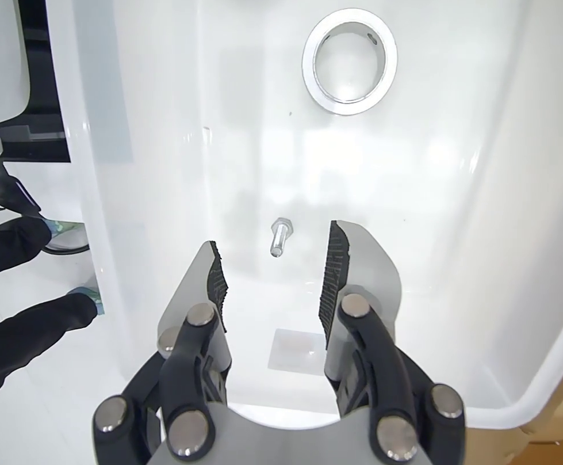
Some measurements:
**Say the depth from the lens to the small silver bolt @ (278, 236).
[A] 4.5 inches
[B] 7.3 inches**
B

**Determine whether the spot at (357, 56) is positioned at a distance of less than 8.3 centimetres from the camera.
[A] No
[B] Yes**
A

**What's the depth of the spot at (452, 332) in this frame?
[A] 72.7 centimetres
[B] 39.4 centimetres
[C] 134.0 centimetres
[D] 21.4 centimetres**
D

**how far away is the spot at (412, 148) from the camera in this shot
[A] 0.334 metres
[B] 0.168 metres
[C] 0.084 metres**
B

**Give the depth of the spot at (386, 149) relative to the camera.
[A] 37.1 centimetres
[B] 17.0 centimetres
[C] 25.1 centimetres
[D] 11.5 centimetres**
B

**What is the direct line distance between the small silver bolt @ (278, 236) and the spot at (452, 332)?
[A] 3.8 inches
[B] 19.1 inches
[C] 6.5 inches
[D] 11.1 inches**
C

